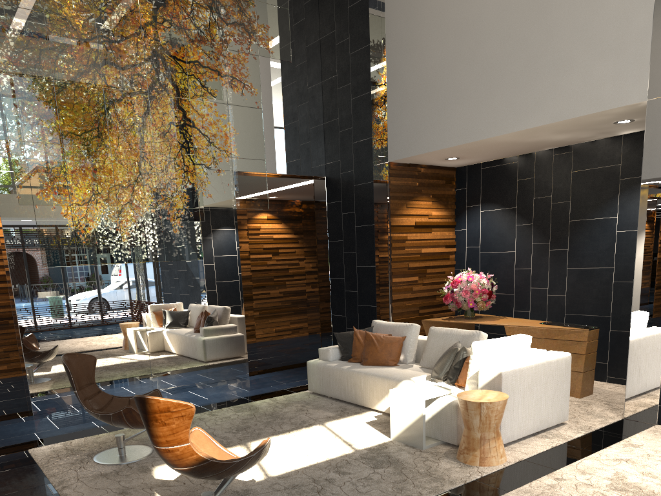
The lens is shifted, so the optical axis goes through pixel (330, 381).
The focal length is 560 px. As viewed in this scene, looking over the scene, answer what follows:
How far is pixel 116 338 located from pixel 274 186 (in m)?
3.96

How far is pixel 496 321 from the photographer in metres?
7.04

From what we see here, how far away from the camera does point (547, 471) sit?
4132 mm

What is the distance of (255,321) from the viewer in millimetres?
11265

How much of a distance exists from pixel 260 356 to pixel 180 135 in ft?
14.0

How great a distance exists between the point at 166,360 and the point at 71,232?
1.86 metres

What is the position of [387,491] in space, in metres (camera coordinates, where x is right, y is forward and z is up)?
(0.40, 3.89, -0.76)

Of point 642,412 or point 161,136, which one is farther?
point 161,136

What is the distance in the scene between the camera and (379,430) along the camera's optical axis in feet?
17.2

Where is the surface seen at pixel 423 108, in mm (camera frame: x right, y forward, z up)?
(1110, 6621, 3246)

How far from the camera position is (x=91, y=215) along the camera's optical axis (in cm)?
560

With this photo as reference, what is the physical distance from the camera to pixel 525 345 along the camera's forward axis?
4976mm

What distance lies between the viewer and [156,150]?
588cm

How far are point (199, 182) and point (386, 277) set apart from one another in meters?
2.75

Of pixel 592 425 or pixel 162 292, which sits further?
pixel 162 292

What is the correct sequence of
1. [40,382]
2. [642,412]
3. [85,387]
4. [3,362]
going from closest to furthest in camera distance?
[85,387] < [642,412] < [40,382] < [3,362]

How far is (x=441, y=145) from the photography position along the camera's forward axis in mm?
6497

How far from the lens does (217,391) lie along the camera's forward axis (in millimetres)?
7173

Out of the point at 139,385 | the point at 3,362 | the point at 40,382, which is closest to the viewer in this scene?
the point at 40,382

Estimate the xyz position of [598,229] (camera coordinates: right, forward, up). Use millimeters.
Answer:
(3122, 6495, 1775)

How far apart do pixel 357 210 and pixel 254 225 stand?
3.66m

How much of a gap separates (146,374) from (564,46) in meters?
5.78
